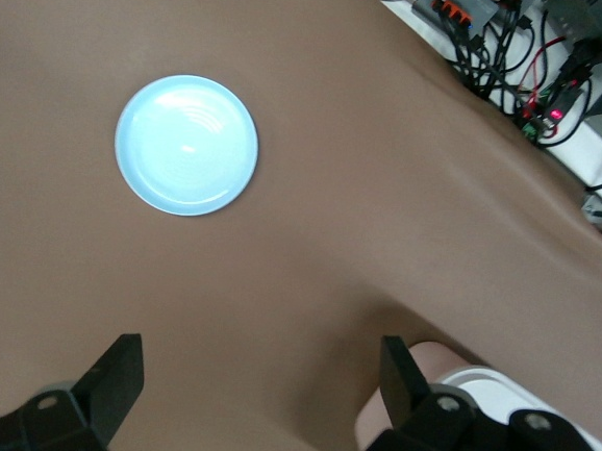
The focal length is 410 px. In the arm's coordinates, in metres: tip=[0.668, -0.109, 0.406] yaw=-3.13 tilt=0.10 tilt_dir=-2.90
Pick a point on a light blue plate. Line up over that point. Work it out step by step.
Light blue plate: pixel (186, 138)
Going straight down, the gripper lands at: (251, 231)
Gap right in the picture ≈ -0.084 m
Gap up in the picture ≈ 0.131 m
Picture right, in the arm's axes = (cos(yaw), sin(yaw)) = (cos(-3.13), sin(-3.13)) = (-1.000, -0.012)
Picture up, in the arm's axes = (-sin(yaw), cos(yaw)) = (0.012, -1.000)
Move = gap right × picture right + gap up × picture up = -0.084 × (-1.000, -0.012) + 0.131 × (0.012, -1.000) = (0.086, -0.130) m
New position = tip + move = (0.668, -0.109) + (0.086, -0.130) = (0.754, -0.239) m
Distance to move = √(0.086² + (-0.130)²) = 0.156 m
Lined up already (within 0.02 m)? 0.156 ≥ 0.02, so no
